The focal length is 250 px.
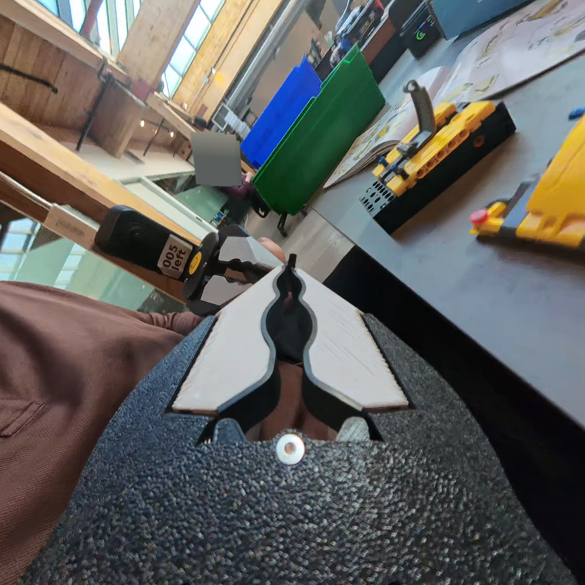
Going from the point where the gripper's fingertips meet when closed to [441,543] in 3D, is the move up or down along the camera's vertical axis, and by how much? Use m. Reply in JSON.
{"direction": "down", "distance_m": 0.055}

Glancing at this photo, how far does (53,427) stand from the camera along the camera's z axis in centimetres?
18.6

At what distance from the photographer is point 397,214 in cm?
20.4

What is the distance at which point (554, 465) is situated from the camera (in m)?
0.106

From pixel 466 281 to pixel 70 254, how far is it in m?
3.694

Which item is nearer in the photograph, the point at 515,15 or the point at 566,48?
the point at 566,48

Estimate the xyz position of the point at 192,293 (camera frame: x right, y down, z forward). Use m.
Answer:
(-0.095, 0.001, 0.234)

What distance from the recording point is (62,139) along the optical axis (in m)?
3.626

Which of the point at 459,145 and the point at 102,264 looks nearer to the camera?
the point at 459,145

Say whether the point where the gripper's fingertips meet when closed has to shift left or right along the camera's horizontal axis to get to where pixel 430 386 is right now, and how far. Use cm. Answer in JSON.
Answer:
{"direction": "right", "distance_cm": 3.9}

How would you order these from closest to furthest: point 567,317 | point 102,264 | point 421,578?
point 421,578
point 567,317
point 102,264

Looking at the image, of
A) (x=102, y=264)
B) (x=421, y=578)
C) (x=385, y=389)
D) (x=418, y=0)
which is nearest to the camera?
(x=421, y=578)

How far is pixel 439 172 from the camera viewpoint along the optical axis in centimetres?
18.4

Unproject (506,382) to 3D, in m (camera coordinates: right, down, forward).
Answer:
(0.097, 0.041, 0.111)

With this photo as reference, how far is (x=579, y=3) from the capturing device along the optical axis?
188 millimetres

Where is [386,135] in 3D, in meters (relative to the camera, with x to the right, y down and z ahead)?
(0.116, -0.194, 0.303)

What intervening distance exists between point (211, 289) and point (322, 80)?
1.133 metres

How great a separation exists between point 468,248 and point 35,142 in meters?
1.029

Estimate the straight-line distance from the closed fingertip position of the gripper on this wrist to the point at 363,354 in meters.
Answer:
0.084

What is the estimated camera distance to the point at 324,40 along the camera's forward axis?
15.581 ft

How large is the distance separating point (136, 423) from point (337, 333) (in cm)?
6.3

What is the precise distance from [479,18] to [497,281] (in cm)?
39.6

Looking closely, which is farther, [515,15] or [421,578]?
[515,15]

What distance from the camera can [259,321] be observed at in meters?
0.092

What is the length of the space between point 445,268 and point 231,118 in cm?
480.5

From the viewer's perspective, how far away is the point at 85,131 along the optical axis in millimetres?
3664

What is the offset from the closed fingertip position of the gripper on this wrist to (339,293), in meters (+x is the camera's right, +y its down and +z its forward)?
(0.068, 0.016, 0.195)
